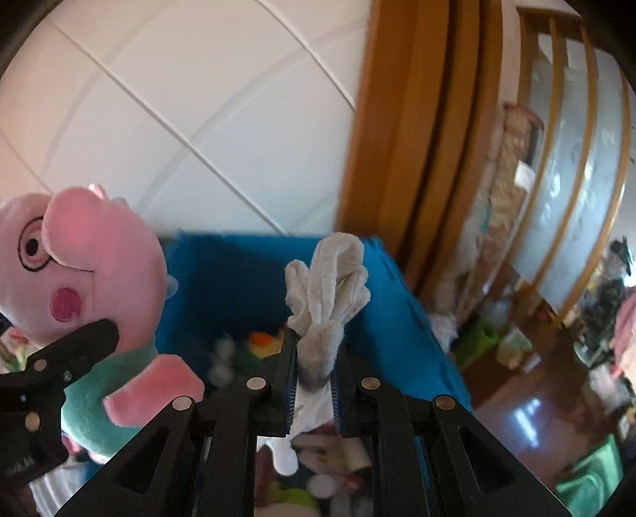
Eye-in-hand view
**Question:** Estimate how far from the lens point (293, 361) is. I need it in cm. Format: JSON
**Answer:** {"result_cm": 9.2}

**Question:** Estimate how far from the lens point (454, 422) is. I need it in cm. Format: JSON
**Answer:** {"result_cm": 5.4}

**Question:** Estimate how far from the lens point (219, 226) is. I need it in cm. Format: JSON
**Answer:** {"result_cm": 68.5}

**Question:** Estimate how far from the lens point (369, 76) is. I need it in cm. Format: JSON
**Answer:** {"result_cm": 45.5}

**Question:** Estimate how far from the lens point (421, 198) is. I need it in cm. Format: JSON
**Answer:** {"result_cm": 69.4}

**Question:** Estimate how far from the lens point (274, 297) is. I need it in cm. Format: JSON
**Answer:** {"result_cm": 51.7}

